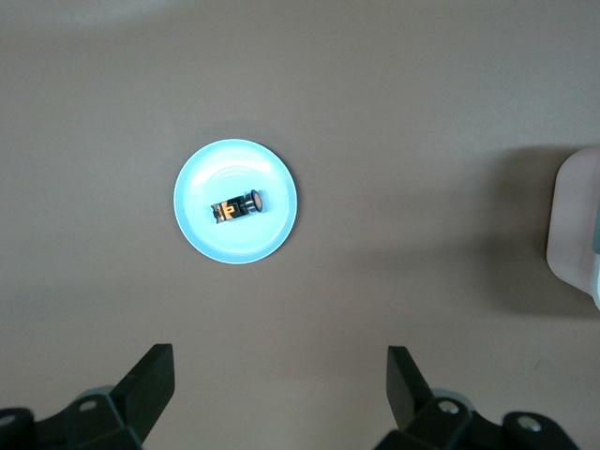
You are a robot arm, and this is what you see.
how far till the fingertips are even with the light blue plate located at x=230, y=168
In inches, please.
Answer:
15.3 inches
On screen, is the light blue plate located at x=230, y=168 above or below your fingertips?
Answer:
above
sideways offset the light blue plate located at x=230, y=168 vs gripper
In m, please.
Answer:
0.099 meters to the left
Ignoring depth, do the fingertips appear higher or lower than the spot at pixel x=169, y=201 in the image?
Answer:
lower
